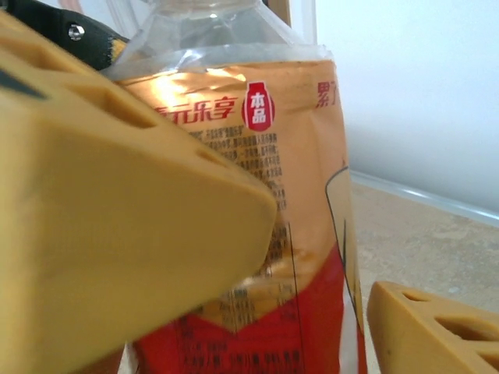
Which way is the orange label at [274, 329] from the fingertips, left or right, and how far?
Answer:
Right by 0.2 in
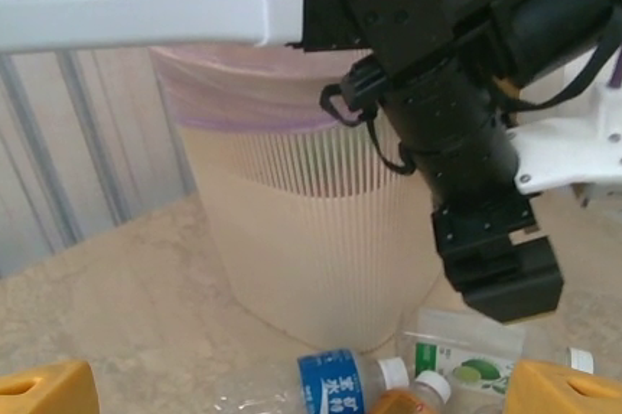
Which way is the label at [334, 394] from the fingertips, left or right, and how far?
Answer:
Right by 1.0 in
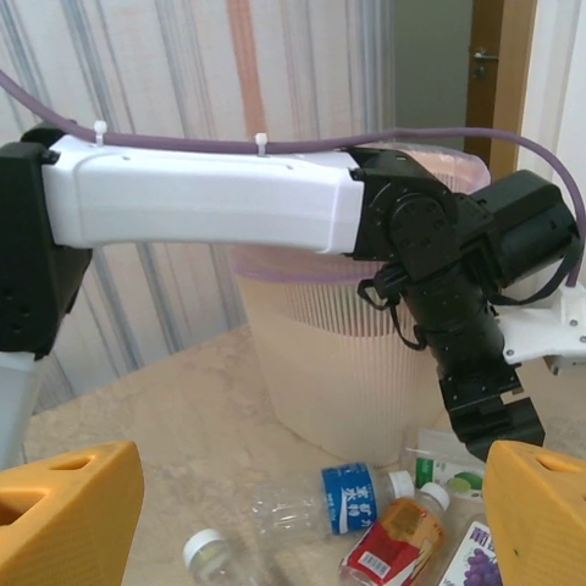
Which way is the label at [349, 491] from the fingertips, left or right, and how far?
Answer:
Right by 1.4 in
